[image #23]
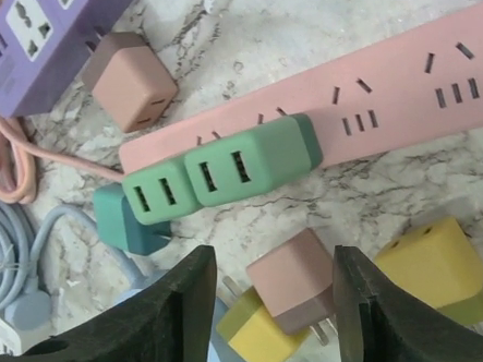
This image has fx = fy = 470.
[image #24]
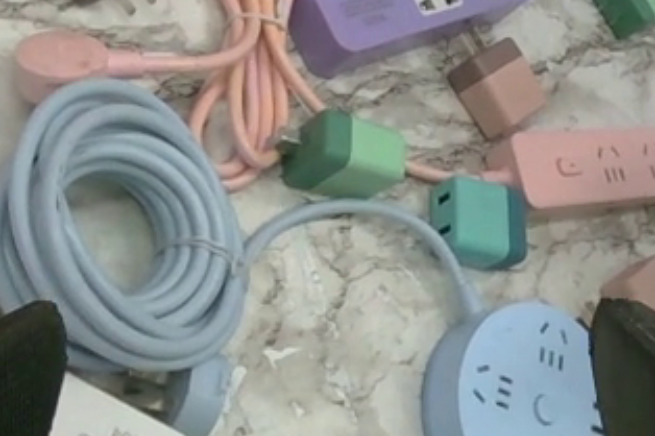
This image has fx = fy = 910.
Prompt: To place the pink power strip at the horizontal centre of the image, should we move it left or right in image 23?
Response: left

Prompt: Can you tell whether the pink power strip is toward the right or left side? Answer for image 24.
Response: right

